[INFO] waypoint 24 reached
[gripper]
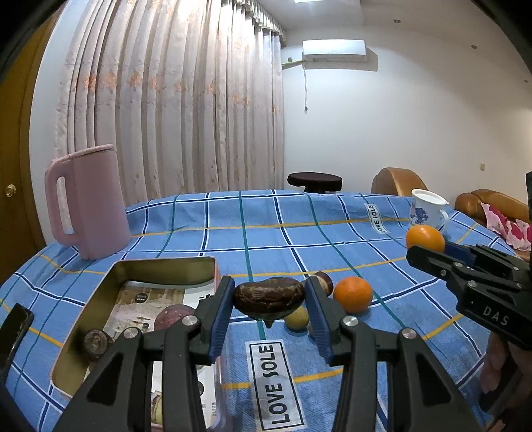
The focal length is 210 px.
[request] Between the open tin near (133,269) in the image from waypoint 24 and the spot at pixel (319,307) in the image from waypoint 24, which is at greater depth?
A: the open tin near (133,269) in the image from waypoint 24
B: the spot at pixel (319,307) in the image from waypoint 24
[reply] A
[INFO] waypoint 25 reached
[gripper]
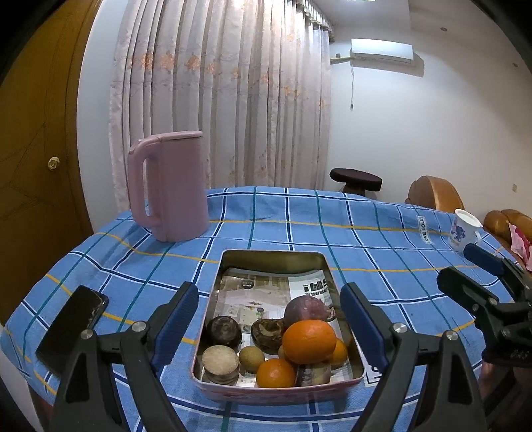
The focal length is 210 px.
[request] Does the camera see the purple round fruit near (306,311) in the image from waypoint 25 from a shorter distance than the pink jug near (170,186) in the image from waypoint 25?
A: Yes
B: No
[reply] A
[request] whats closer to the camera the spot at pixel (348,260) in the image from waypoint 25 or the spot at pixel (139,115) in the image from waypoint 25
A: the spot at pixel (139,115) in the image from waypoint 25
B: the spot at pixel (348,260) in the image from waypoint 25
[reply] B
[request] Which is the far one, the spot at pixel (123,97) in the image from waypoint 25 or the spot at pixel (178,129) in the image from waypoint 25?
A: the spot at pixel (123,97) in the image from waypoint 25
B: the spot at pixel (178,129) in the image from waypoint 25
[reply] B
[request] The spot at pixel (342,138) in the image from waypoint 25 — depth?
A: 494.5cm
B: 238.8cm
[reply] B
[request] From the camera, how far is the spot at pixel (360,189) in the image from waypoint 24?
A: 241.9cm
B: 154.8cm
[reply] A
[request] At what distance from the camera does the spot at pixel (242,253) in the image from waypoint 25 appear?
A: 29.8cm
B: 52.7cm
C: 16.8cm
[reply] A
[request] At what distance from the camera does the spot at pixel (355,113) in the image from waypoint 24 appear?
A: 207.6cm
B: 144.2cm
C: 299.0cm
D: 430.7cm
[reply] A
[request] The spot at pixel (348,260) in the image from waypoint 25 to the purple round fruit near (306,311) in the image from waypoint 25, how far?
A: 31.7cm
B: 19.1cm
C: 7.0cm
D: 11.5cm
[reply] B
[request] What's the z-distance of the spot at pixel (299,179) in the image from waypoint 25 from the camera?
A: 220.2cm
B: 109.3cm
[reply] A
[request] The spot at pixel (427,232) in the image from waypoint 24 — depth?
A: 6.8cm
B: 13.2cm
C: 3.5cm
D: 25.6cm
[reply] B
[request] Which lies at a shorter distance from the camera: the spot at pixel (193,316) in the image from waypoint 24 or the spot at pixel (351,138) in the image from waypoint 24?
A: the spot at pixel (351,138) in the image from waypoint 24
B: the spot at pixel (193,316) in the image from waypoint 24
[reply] B
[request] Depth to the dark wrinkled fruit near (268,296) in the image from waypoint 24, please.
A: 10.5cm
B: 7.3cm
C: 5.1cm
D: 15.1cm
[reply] A
